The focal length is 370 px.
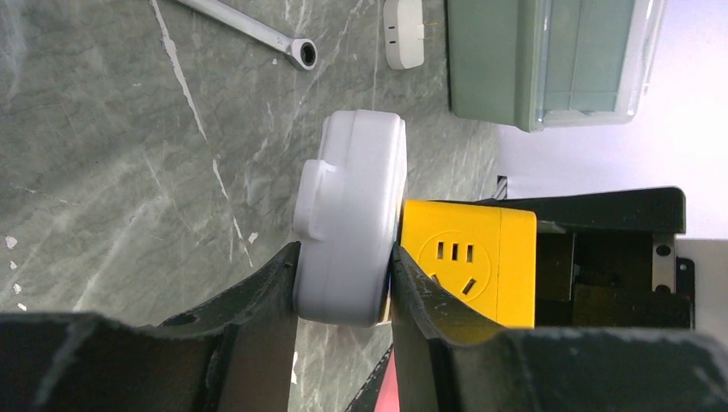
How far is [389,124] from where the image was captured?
0.429ft

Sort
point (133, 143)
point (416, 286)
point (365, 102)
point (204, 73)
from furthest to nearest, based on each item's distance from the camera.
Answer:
point (365, 102) → point (204, 73) → point (133, 143) → point (416, 286)

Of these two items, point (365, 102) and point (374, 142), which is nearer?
point (374, 142)

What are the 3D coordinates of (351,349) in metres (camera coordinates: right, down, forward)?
(-0.012, 0.152, 0.398)

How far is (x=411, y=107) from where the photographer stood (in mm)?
418

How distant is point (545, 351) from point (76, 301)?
0.702 ft

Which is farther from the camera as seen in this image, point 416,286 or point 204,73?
point 204,73

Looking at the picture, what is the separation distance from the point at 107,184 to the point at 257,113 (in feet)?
0.33

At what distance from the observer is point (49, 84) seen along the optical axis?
155 mm

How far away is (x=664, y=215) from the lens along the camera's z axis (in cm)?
17.6

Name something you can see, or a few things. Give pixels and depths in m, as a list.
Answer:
- socket (352, 215): 0.124 m
- small white charger (403, 33): 0.352 m

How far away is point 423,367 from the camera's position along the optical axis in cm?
6.2

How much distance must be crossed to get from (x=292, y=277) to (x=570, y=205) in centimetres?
15.0

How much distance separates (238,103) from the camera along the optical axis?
23.3 cm

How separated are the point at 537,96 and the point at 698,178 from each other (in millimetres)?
432

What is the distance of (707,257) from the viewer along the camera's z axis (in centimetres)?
18.7

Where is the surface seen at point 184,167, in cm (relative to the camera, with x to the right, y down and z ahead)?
(-10.2, -2.3, 21.1)

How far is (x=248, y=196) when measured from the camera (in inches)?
9.93
